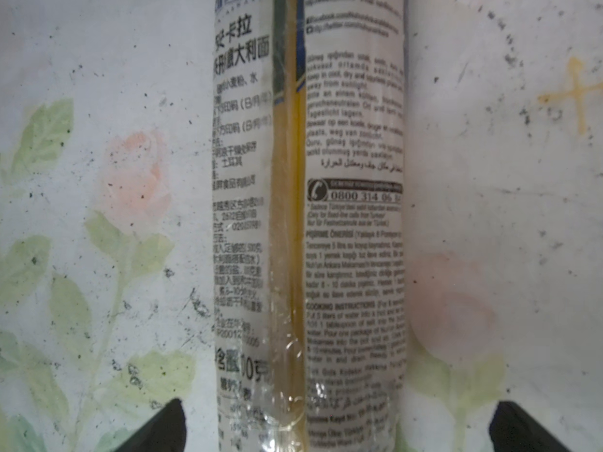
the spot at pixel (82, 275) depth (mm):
184
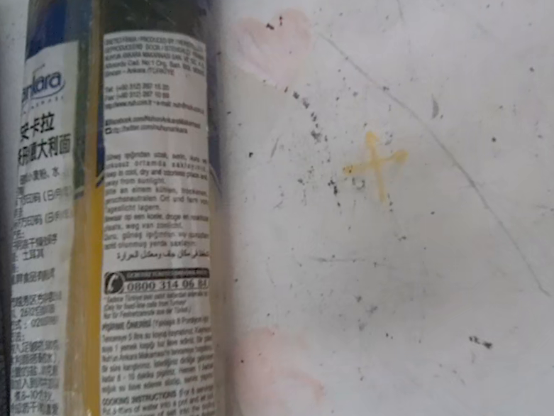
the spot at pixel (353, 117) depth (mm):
189
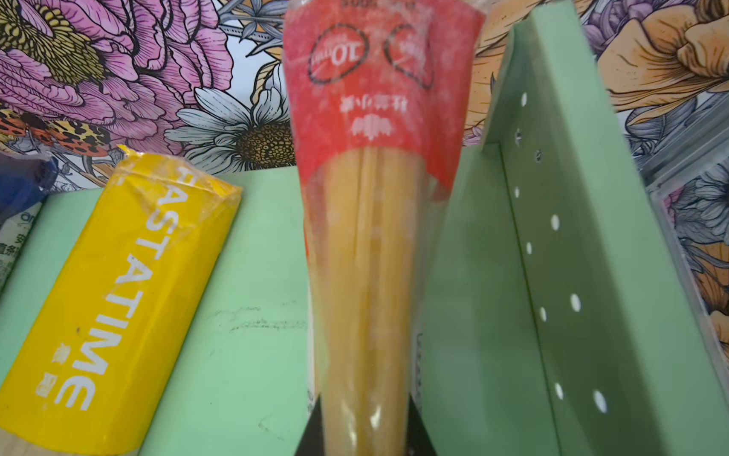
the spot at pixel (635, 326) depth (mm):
69
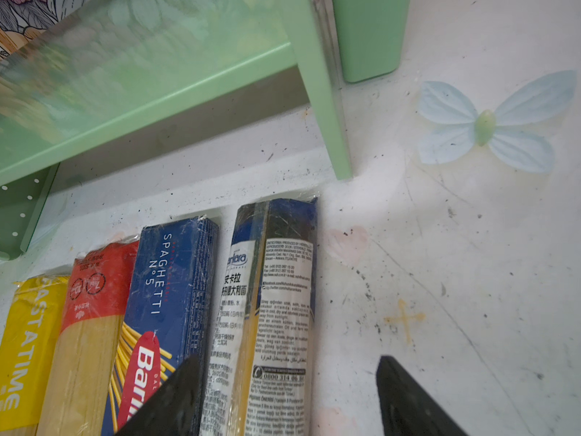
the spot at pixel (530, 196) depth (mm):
165
